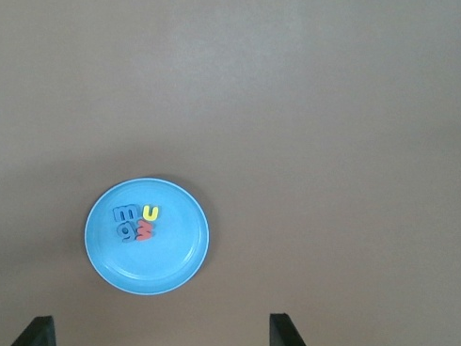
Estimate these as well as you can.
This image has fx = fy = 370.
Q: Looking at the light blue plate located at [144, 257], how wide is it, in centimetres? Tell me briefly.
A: To fit around the light blue plate located at [144, 257], the fingers should spread 19.6 cm.
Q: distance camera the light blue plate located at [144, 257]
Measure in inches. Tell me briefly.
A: In camera coordinates, the light blue plate located at [144, 257] has a depth of 23.9 in.
